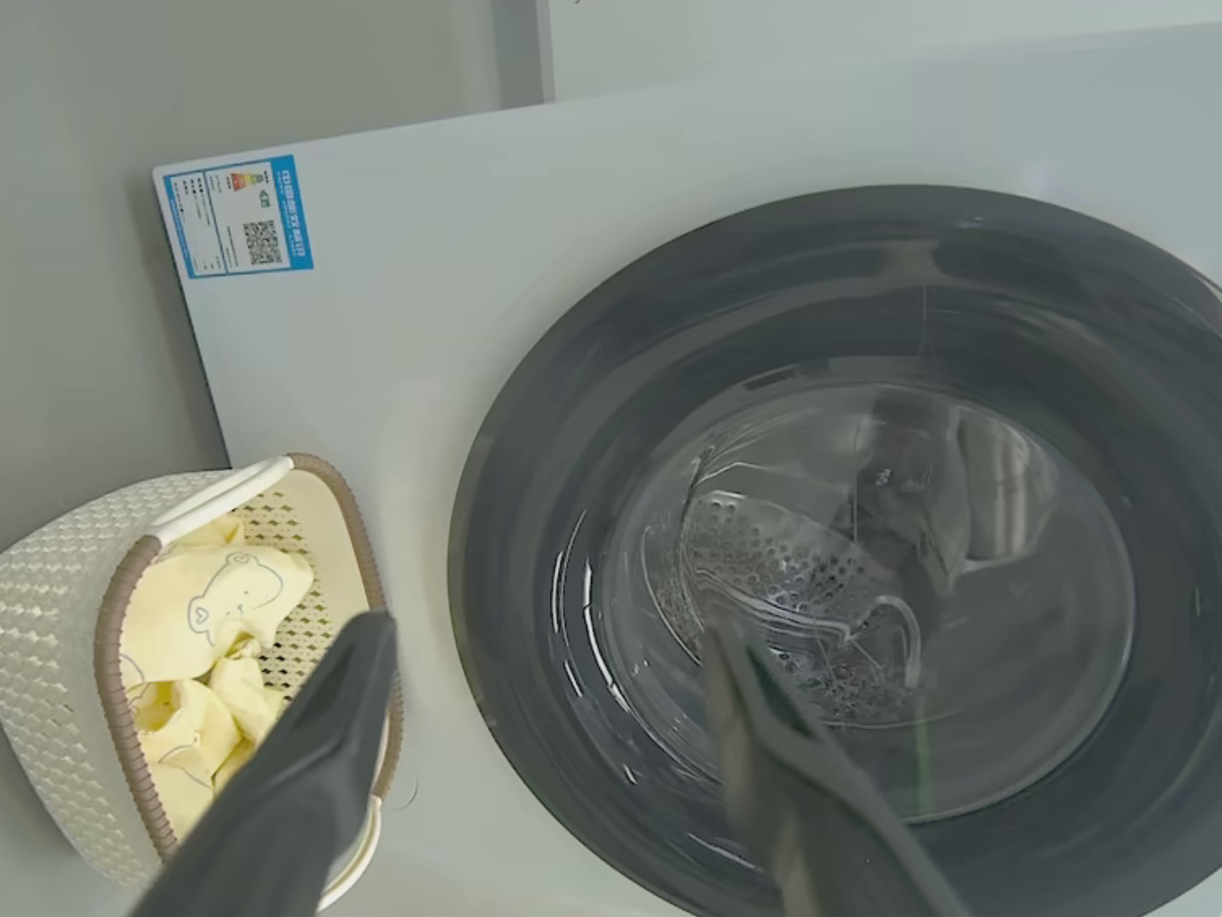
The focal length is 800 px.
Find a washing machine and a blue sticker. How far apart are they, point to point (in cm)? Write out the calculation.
Washing machine: at (1028, 357), depth ≈ 38.0 cm
Blue sticker: at (242, 232), depth ≈ 50.6 cm
Offset across the image ≈ 43.7 cm
Depth offset = 50.6 - 38.0 = 12.6 cm
Distance = sqrt(offset across the image^2 + depth offset^2) = sqrt(43.7^2 + 12.6^2) = 45.5 cm
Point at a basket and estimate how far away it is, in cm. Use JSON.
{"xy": [54, 589], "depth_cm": 40.0}
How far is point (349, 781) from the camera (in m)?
0.090
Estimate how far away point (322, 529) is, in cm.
55.9
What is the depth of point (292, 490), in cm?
53.7
